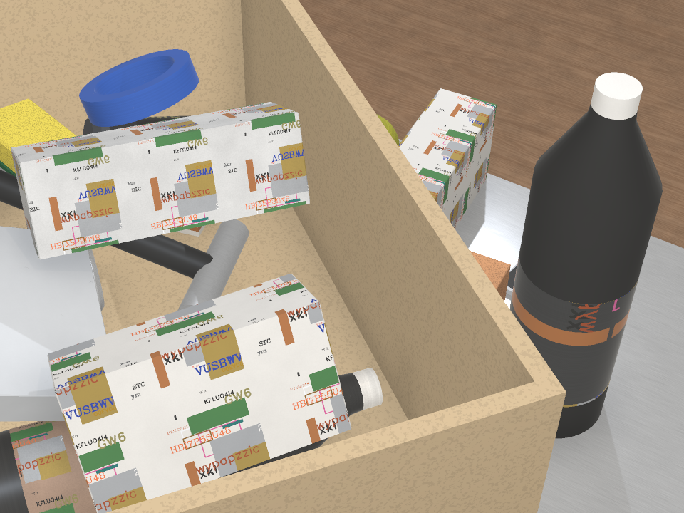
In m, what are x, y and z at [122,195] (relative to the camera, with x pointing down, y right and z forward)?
(-0.043, -0.156, 0.810)

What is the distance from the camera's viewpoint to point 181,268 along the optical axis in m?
0.96

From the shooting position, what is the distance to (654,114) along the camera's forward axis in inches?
109.62

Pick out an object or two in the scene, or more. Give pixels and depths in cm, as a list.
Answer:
- box (160,177): 81.7 cm

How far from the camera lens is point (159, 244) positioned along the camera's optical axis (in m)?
0.95

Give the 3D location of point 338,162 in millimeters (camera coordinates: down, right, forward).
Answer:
(-77, -3, 930)

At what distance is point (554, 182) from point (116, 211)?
30.7cm

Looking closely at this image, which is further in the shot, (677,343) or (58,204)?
(677,343)

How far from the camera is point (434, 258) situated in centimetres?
77.5

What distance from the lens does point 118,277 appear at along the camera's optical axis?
3.387 feet

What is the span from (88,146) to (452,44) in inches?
89.83

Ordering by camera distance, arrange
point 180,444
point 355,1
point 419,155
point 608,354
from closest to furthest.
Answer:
point 180,444 < point 608,354 < point 419,155 < point 355,1

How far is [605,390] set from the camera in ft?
2.97

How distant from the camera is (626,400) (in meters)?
0.94

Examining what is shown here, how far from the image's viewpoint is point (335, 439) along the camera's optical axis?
90.5cm

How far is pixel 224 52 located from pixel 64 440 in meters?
0.48

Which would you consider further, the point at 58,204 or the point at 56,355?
the point at 58,204

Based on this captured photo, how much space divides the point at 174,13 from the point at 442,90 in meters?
0.27
